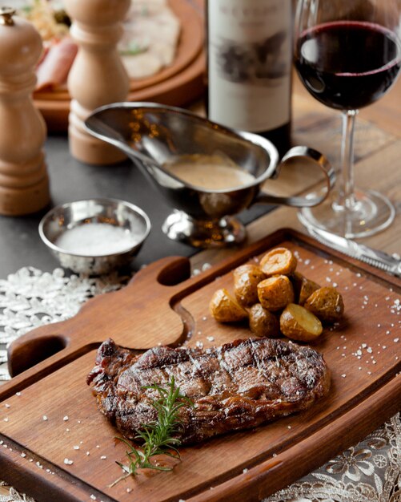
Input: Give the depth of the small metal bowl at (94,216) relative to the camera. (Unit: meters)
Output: Somewhere near 1.07 m.
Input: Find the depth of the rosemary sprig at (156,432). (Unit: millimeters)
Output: Roughly 823 mm.
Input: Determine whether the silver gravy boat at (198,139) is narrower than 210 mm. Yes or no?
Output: yes
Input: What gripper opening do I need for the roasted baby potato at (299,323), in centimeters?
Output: 3 cm, roughly.
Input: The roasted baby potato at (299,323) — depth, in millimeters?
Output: Roughly 909 mm from the viewpoint.
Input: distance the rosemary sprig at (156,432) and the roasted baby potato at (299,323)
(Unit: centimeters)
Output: They're about 14 cm apart.
